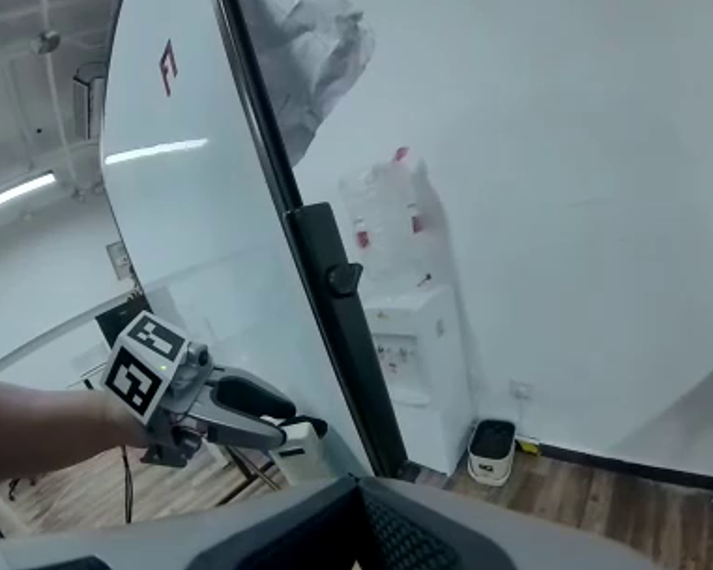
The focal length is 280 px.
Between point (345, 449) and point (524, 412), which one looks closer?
point (345, 449)

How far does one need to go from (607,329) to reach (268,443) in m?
1.07

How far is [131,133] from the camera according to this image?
450mm

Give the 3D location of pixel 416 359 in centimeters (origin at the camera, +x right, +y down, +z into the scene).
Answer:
(22.3, 27.1, 99.7)

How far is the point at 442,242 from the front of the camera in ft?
3.54

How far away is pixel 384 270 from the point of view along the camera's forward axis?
43.19 inches

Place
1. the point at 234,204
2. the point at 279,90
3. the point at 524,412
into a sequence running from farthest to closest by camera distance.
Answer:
the point at 524,412 > the point at 234,204 > the point at 279,90

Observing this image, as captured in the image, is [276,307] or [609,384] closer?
[276,307]

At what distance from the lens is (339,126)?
3.903ft

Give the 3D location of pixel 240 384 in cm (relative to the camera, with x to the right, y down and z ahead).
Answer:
(-13.8, 11.3, 30.3)

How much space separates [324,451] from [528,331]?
950 mm

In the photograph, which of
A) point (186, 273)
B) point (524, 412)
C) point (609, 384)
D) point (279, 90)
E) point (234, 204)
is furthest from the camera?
point (524, 412)

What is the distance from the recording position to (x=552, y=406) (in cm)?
93.7

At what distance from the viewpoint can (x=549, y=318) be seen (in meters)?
0.89

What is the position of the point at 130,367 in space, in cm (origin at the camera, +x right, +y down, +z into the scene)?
(-20.5, 6.5, 20.5)

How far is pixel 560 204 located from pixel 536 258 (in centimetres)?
19.3

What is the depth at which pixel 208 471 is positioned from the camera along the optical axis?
4.921 feet

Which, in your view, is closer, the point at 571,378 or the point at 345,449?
the point at 345,449

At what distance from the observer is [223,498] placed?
1.24 m

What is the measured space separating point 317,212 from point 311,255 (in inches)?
1.24

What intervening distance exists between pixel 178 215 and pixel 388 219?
747 mm

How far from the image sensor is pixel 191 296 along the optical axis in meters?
0.51

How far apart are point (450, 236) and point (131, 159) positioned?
99.2 centimetres
